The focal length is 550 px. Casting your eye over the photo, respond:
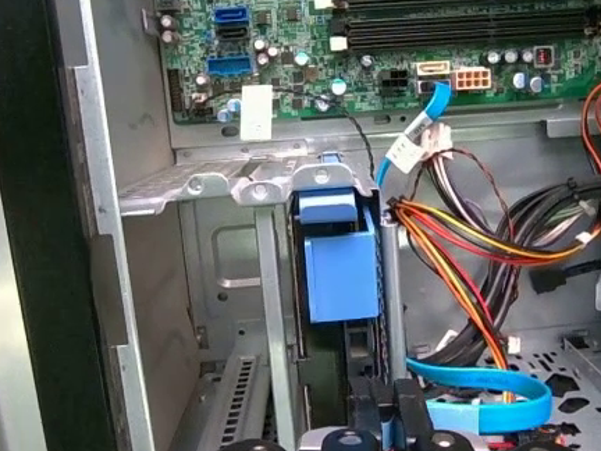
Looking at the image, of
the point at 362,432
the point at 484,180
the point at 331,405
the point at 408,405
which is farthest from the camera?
the point at 484,180

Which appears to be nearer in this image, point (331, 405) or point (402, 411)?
point (402, 411)

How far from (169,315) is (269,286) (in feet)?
0.398

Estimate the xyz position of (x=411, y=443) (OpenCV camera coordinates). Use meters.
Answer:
(0.025, 0.049, 0.124)

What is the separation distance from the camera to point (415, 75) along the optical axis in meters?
0.283

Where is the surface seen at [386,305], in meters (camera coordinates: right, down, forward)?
(0.028, 0.026, 0.179)

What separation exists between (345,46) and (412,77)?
4.4 centimetres

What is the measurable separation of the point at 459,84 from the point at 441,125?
25 mm

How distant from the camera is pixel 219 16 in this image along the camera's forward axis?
279 mm

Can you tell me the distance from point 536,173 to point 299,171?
0.204 m

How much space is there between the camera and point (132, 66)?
9.83 inches

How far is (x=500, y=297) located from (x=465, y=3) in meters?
0.151

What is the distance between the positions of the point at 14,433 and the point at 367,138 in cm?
28.1

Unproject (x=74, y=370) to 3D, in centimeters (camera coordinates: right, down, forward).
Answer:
(-6.1, 3.9, 15.6)

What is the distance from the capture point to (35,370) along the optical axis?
0.156m

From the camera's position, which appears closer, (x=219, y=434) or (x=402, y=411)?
(x=402, y=411)

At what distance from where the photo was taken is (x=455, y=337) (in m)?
0.261

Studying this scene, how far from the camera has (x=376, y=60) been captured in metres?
0.284

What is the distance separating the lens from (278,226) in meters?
0.170

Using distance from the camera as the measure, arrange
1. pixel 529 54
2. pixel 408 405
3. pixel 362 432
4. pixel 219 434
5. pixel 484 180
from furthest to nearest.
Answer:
pixel 484 180, pixel 529 54, pixel 219 434, pixel 408 405, pixel 362 432

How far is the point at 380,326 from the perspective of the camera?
17.7 centimetres

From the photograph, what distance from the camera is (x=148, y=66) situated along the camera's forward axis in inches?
10.66
